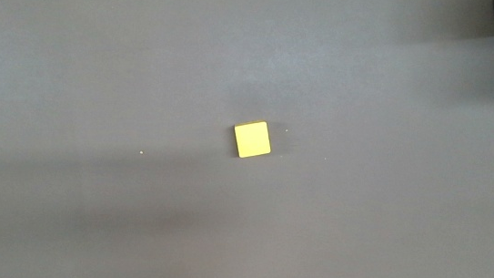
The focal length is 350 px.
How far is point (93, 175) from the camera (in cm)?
60.9
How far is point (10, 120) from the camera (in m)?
0.587
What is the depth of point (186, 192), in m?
0.615
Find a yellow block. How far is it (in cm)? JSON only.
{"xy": [253, 143], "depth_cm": 55.1}
